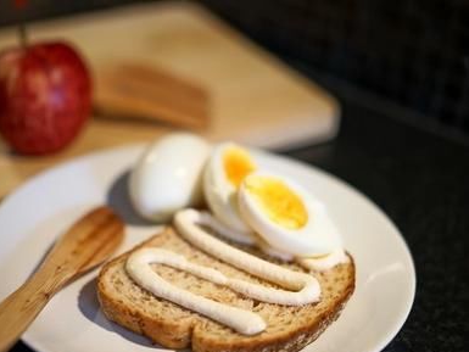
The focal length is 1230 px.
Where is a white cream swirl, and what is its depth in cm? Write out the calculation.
Location: (230, 256)
Endpoints: (133, 253), (318, 300)
Apparent size = √((318 − 133)² + (300 − 253)²) = 191 px
Physical size ≈ 9.3 cm
Depth = focal length × physical size ÷ apparent size = 1230 × 9.3 ÷ 191 = 59.9 cm
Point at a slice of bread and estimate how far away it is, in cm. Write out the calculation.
Location: (207, 330)
Endpoints: (98, 294), (339, 313)
Apparent size = √((339 − 98)² + (313 − 294)²) = 242 px
Physical size ≈ 11.4 cm
Depth = focal length × physical size ÷ apparent size = 1230 × 11.4 ÷ 242 = 57.9 cm
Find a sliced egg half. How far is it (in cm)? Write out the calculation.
Location: (286, 216)
Endpoints: (241, 183), (334, 250)
Apparent size = √((334 − 241)² + (250 − 183)²) = 115 px
Physical size ≈ 5.8 cm
Depth = focal length × physical size ÷ apparent size = 1230 × 5.8 ÷ 115 = 62.0 cm
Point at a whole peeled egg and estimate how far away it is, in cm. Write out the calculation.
Location: (168, 176)
Endpoints: (141, 216), (196, 135)
Apparent size = √((196 − 141)² + (216 − 135)²) = 98 px
Physical size ≈ 5.3 cm
Depth = focal length × physical size ÷ apparent size = 1230 × 5.3 ÷ 98 = 66.5 cm
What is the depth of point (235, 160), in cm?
66.6
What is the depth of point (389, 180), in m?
0.742
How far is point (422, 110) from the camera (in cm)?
80.9
